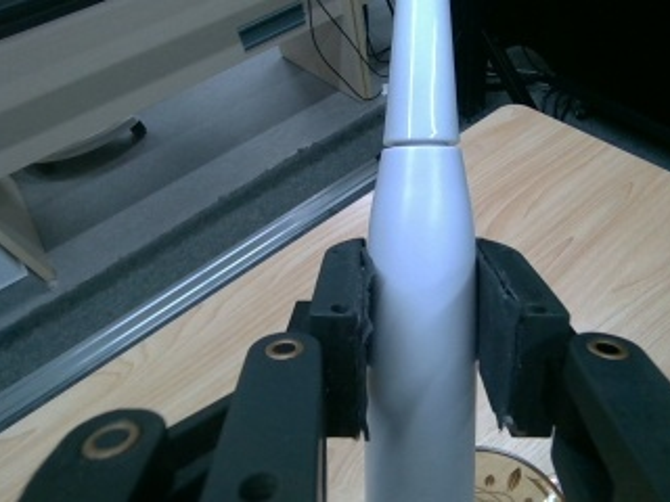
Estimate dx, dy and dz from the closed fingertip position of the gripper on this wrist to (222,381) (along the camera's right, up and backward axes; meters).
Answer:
(-0.108, -0.097, -0.258)

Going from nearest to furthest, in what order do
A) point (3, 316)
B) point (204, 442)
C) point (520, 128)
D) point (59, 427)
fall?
point (204, 442) → point (59, 427) → point (520, 128) → point (3, 316)

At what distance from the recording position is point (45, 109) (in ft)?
3.66

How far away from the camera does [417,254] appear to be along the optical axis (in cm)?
9.0

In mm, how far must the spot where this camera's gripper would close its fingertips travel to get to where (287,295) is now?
306

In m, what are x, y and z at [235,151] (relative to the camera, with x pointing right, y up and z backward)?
(-0.326, 0.330, -1.543)

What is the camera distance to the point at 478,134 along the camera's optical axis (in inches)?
19.66

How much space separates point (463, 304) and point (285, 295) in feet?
1.08

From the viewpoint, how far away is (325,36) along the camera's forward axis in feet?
4.99

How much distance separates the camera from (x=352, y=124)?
1.52m

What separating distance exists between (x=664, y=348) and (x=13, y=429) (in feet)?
1.66

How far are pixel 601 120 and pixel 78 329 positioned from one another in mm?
1550

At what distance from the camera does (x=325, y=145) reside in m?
1.50

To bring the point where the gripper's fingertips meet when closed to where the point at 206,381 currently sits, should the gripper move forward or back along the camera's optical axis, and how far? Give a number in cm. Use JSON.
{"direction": "forward", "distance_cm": 26.1}

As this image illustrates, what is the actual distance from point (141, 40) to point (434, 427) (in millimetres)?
1268

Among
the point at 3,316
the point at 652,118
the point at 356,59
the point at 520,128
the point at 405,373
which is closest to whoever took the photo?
the point at 405,373

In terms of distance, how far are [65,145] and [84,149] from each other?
1.588 feet

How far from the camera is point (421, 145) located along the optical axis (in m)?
0.09

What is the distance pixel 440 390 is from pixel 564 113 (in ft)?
4.85

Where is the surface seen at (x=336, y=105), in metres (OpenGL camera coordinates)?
(0.007, 0.512, -1.604)

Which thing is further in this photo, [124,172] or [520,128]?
[124,172]

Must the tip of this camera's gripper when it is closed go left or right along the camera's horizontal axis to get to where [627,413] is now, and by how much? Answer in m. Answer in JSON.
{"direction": "right", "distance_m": 0.018}

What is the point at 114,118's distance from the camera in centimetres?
120.0

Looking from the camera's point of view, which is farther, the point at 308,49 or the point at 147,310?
the point at 308,49

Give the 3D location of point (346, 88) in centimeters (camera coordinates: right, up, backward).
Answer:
(4.4, 57.6, -161.4)

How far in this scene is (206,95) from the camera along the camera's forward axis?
1.81m
